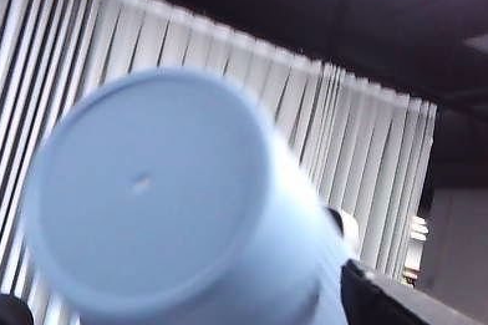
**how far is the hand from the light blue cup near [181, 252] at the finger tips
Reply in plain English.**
Straight-line range from the fingertips to the light blue cup near [181, 252]: 22 mm.

